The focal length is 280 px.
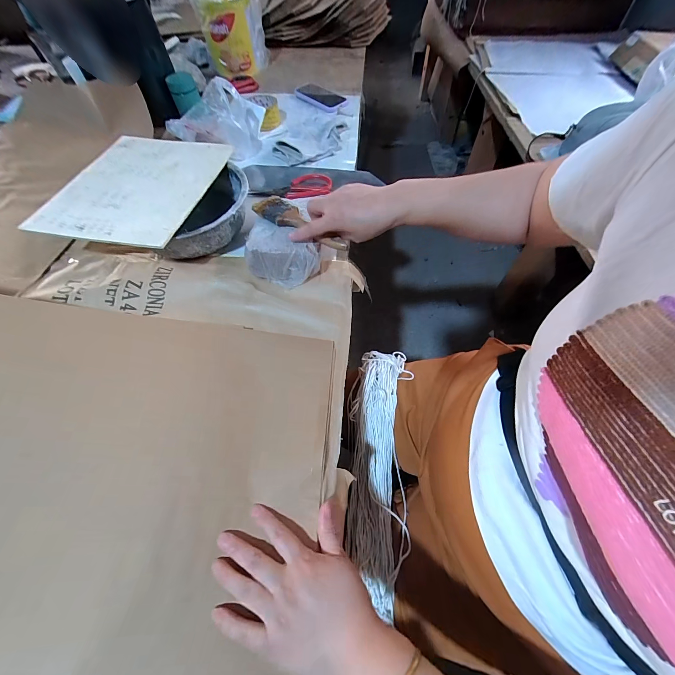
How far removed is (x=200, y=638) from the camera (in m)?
0.242

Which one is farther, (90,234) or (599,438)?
(90,234)

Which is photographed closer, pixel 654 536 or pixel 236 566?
pixel 654 536

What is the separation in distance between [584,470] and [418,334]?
3.491 feet

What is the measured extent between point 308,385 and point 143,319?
0.224 metres

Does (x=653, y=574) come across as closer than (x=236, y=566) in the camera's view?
Yes

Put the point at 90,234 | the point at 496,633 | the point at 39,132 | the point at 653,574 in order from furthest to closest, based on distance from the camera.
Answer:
1. the point at 39,132
2. the point at 90,234
3. the point at 496,633
4. the point at 653,574

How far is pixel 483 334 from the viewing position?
118.4cm

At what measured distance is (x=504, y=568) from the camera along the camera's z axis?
0.853ft

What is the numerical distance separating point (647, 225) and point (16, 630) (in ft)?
1.767

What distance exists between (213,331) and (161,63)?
823 mm

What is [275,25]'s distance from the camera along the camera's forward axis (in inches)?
42.43

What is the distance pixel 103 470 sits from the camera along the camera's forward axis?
0.278 metres

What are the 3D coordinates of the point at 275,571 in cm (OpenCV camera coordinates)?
(-5.7, 21.4, 26.0)

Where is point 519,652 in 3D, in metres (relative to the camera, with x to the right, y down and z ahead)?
(0.203, 0.351, 0.316)

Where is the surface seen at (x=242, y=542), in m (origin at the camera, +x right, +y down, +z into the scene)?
(-0.093, 0.201, 0.278)

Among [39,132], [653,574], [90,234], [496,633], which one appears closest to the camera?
[653,574]

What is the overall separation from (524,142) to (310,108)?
0.750 meters

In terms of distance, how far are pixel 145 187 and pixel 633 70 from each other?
1.742m

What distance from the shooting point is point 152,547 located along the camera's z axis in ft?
0.877

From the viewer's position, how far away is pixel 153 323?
0.359m

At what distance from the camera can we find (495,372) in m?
0.356

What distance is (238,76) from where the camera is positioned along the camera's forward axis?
2.966 ft
